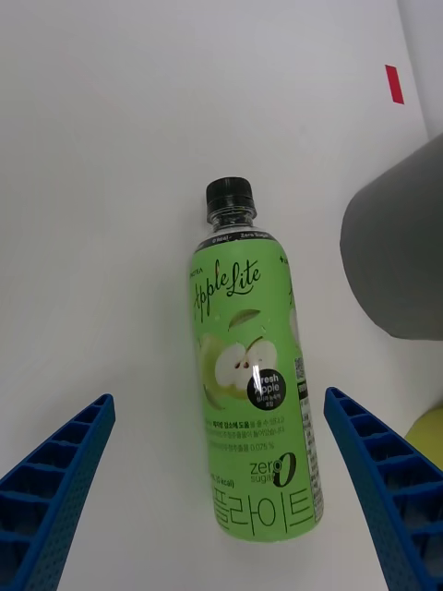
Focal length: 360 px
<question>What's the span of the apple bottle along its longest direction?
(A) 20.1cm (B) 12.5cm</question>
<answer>A</answer>
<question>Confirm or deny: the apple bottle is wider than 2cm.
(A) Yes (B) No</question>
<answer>A</answer>
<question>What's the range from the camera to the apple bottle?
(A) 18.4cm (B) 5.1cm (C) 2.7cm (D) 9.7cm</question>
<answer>A</answer>
